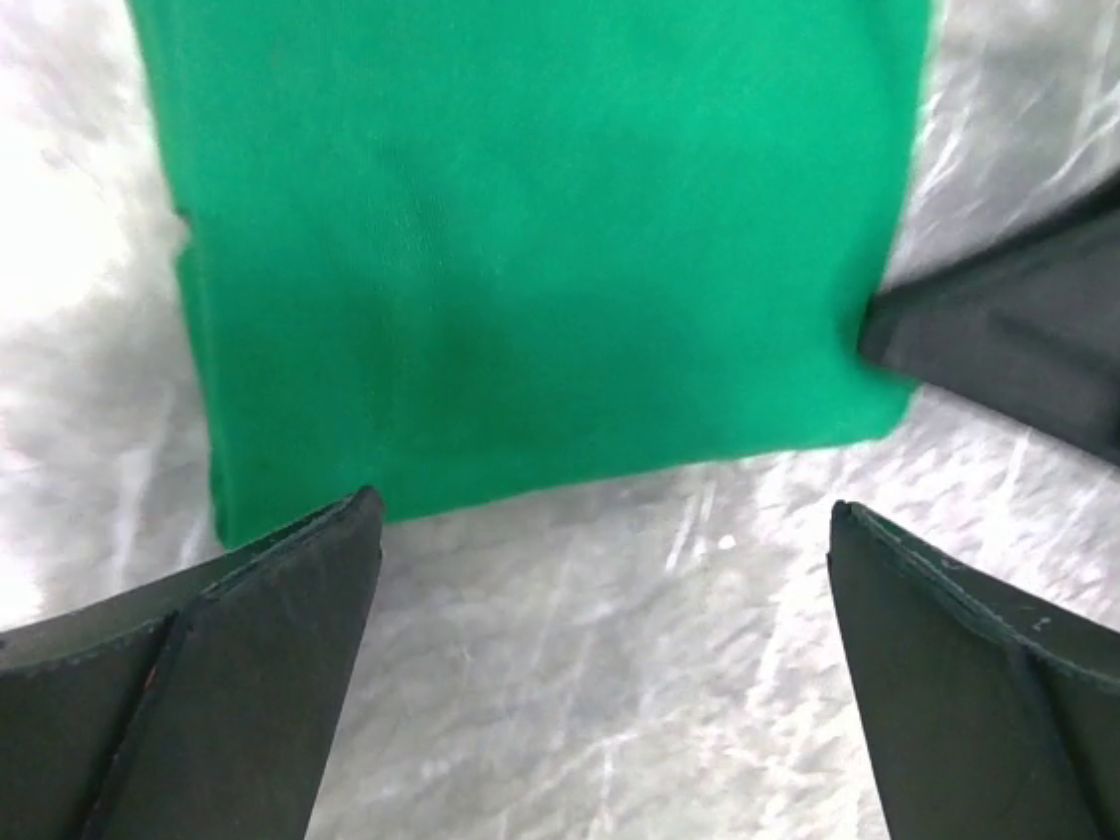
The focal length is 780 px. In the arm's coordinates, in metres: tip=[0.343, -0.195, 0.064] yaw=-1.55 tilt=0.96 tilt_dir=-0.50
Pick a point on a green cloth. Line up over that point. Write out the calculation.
Green cloth: pixel (542, 208)
Going straight down, the gripper lands at: (489, 477)
Gap right in the image ≈ 0.012 m
Gap up in the image ≈ 0.066 m
Image right, in the arm's axes = (cos(yaw), sin(yaw)) = (cos(-1.55), sin(-1.55)) = (0.021, -1.000)
Image up, in the arm's axes = (-sin(yaw), cos(yaw)) = (1.000, 0.021)
Move = gap right × image right + gap up × image up = 0.012 × (0.021, -1.000) + 0.066 × (1.000, 0.021) = (0.066, -0.011) m
New position = tip + move = (0.343, -0.195) + (0.066, -0.011) = (0.409, -0.206) m
Length of the move = √(0.066² + (-0.011)²) = 0.067 m
Already lined up (within 0.02 m)? 0.067 ≥ 0.02, so no
